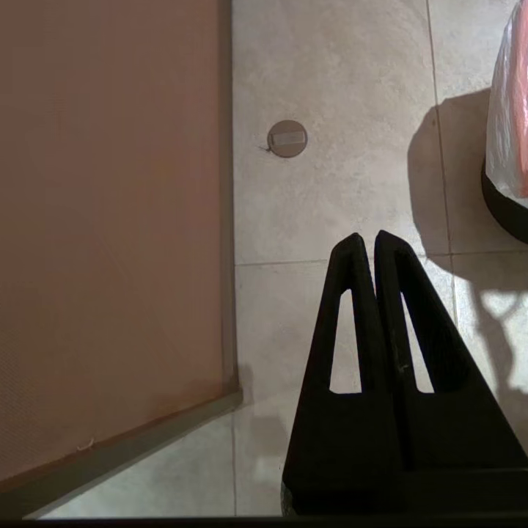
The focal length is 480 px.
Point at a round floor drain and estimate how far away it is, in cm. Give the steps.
Pixel: (286, 134)
Endpoints: (268, 138), (306, 138)
Span in the image = 306 - 268 = 38 px
Physical span ≈ 5.7 cm
Depth = focal length * physical span / span in the image = 480 * 5.7 / 38 = 72.0 cm
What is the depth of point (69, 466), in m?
0.294
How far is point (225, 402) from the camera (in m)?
0.581
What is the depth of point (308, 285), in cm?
66.2
